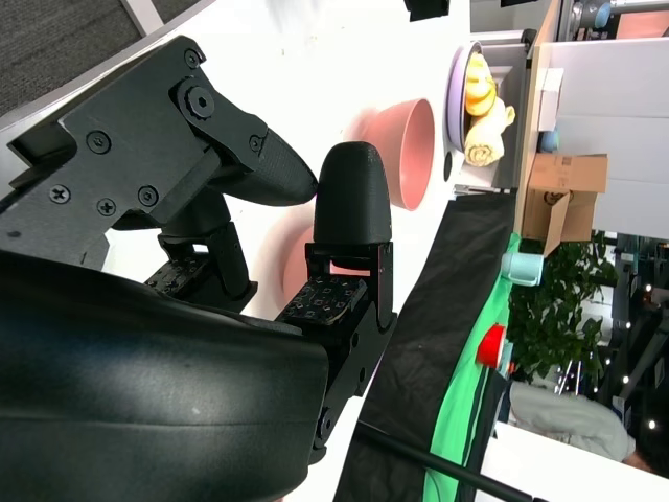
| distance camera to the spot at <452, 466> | 0.733 m. |
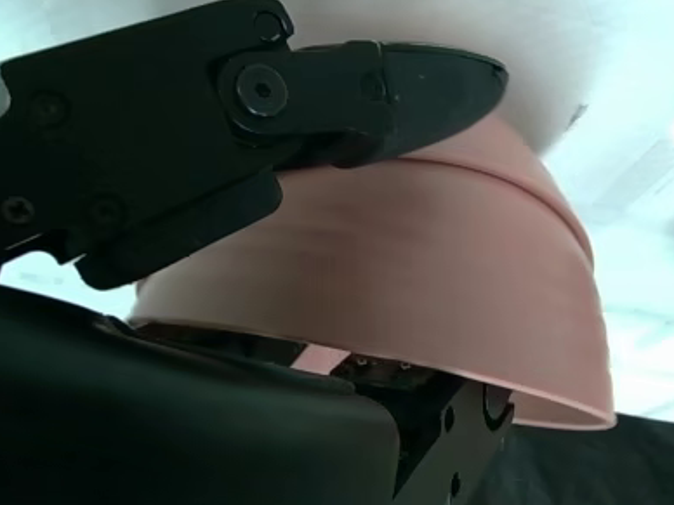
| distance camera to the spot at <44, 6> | 0.194 m. |
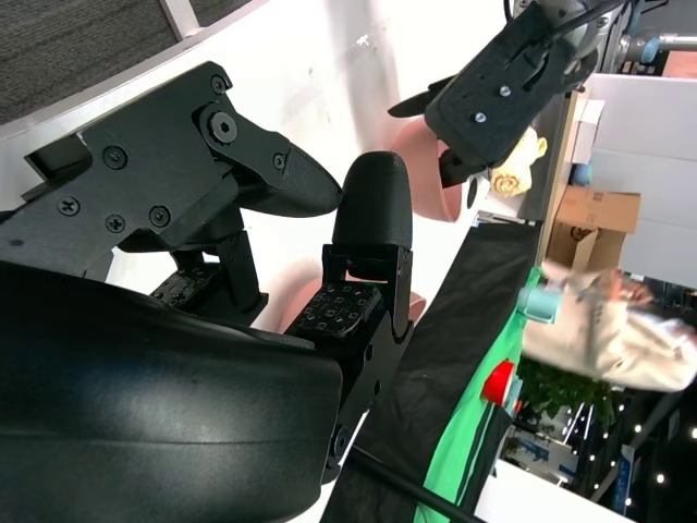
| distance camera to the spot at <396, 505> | 0.768 m. |
